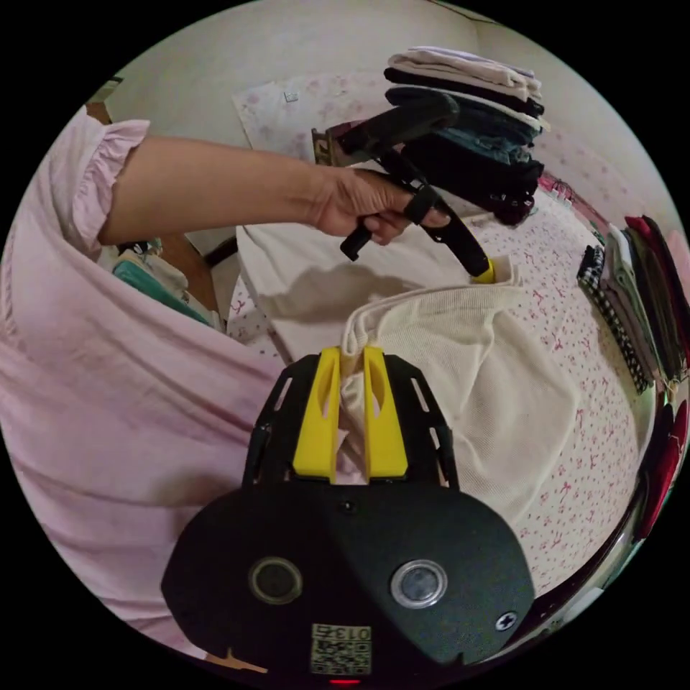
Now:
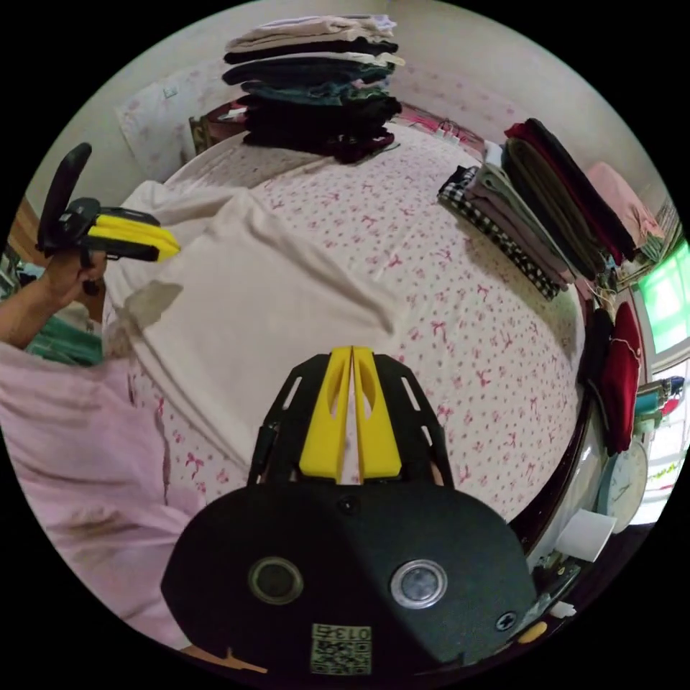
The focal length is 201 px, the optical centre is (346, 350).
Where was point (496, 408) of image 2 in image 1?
[591, 488]
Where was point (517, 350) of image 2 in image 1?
[614, 440]
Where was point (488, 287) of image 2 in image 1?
[608, 379]
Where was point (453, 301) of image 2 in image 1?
[589, 391]
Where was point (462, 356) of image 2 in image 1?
[586, 441]
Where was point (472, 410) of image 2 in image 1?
[580, 488]
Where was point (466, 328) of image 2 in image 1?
[592, 417]
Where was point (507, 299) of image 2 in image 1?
[617, 392]
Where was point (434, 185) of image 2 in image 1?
[572, 264]
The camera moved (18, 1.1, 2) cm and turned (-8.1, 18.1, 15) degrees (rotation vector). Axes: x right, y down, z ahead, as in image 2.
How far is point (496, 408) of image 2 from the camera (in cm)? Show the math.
Same point in image 1: (591, 488)
Lens distortion: too large to triangulate
Depth ≈ 25.8 cm
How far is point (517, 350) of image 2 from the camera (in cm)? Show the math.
Same point in image 1: (614, 440)
Lens distortion: too large to triangulate
Depth ≈ 29.1 cm
